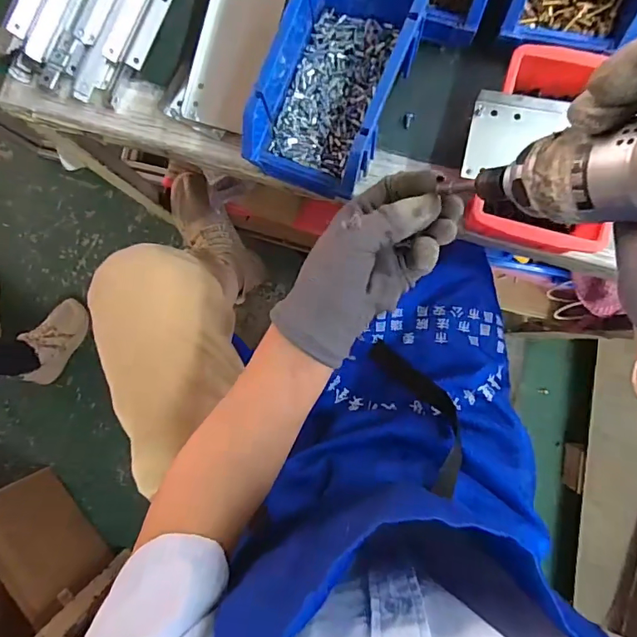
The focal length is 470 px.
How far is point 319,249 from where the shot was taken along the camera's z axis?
31.9 centimetres

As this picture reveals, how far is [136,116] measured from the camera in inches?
16.87

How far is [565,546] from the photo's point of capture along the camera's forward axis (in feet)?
3.507

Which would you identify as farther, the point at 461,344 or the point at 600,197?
the point at 461,344

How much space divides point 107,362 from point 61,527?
95.2 cm

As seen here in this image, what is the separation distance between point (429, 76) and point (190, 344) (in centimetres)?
33.1

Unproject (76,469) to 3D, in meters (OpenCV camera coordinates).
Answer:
(-0.654, 0.405, 1.250)

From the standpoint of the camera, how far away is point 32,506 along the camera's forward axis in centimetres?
106.6

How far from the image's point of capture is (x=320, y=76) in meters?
0.389

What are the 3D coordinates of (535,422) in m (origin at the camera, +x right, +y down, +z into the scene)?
(0.495, 0.234, 1.106)

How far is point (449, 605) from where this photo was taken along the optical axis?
262 millimetres

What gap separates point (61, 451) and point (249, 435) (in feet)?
3.758

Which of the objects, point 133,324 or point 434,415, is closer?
point 133,324

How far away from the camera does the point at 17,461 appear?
4.052 ft

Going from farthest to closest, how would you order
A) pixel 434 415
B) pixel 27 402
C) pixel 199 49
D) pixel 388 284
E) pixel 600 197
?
pixel 27 402
pixel 434 415
pixel 199 49
pixel 388 284
pixel 600 197

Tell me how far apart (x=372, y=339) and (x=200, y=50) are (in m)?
0.359

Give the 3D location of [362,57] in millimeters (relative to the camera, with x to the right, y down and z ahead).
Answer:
(38, -226, 393)

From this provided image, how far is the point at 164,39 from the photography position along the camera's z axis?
0.422 m

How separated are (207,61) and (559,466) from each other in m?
1.098

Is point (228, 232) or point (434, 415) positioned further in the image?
point (228, 232)

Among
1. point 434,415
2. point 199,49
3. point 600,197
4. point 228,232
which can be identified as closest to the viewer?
point 600,197

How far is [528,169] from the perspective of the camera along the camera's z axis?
0.218 m

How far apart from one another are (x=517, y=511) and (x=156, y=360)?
39.0 cm
